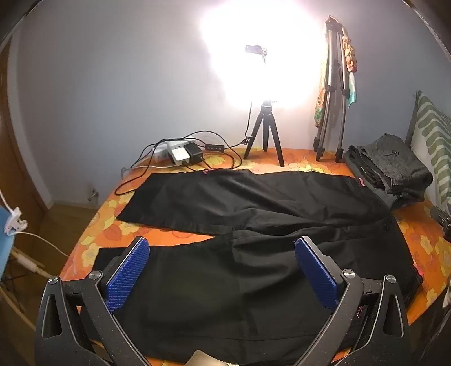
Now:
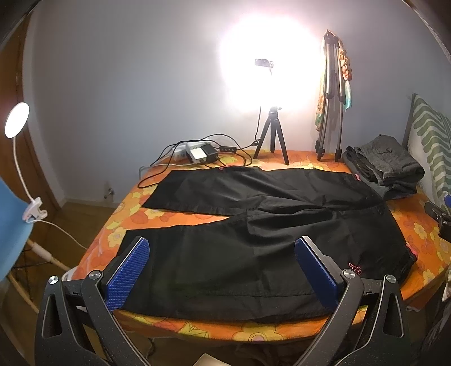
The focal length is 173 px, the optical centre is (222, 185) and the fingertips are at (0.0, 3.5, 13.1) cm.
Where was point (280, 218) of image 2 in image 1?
[272, 241]
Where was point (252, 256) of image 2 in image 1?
[236, 293]
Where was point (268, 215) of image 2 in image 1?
[258, 238]
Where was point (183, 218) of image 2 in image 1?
[158, 236]
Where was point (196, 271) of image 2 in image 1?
[169, 307]
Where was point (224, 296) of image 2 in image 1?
[201, 338]
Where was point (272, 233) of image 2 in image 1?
[262, 262]
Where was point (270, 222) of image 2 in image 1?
[260, 246]
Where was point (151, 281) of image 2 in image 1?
[122, 316]
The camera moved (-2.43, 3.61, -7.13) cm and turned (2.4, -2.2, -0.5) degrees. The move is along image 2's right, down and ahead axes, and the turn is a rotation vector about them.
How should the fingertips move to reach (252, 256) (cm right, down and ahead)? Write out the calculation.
Same point in image 1: (236, 293)
Lens distortion: too large to triangulate
Estimated depth: about 27.0 cm
Right of the camera: about 5.0 cm
Down from the camera: about 11.9 cm
Offset = (right, down, depth) - fingertips = (5.0, 11.9, 27.0) - (0.0, 3.5, 13.1) = (5.0, 8.4, 13.9) cm
Would the fingertips close on that exact spot? no
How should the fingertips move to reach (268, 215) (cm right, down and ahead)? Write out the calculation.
Same point in image 1: (258, 238)
Lens distortion: small
Corrected for the turn = (258, 238) rotated by (-2.4, 2.2, 0.5) degrees = (265, 247)
Shift in y = 247 - 215 = 32 px
Pixels from centre = 247 - 185 = 62 px
Depth = (focal length * move down - pixels from centre * move ahead) / shift = (173 * 3.61 - 62 * (-7.13)) / 32 = (624.53 - (-442.06)) / 32 = 1066.59 / 32 = 33.3 cm
Right of the camera: about 9.2 cm
Down from the camera: about 6.1 cm
Offset = (right, down, depth) - fingertips = (9.2, 6.1, 33.3) - (0.0, 3.5, 13.1) = (9.2, 2.6, 20.2) cm
Would the fingertips close on that exact spot? no
